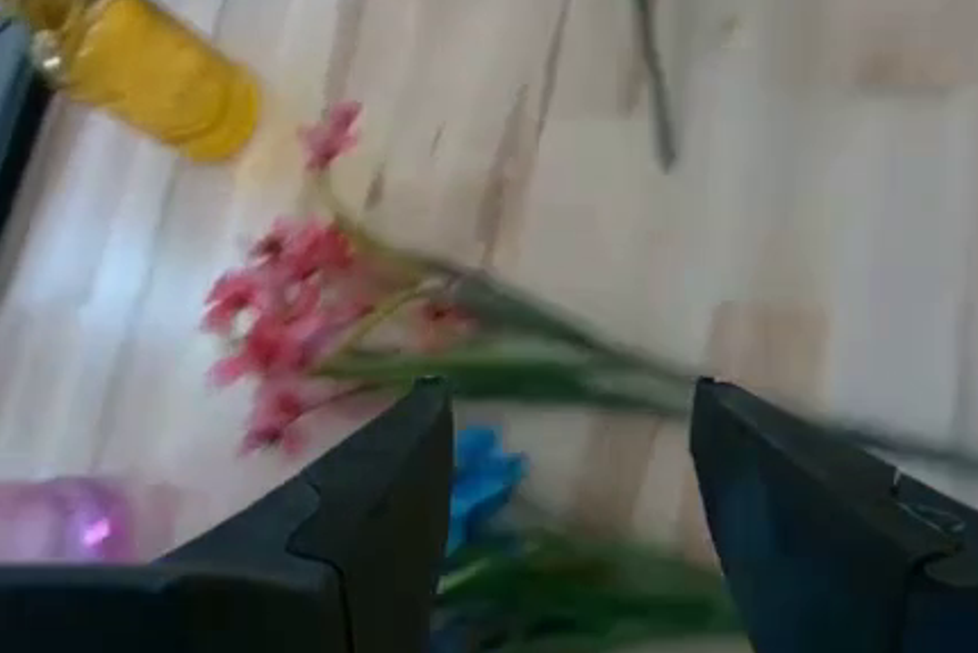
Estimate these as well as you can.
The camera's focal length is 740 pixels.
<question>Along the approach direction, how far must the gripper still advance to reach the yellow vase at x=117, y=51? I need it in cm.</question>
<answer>About 26.7 centimetres.</answer>
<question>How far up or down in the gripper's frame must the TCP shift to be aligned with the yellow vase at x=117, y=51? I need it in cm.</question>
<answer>4.0 centimetres up.</answer>
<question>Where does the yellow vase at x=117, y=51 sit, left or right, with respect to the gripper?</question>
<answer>Left.</answer>
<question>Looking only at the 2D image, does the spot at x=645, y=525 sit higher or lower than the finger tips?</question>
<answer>Lower.</answer>
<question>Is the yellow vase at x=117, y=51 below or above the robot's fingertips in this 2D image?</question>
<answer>Above.</answer>
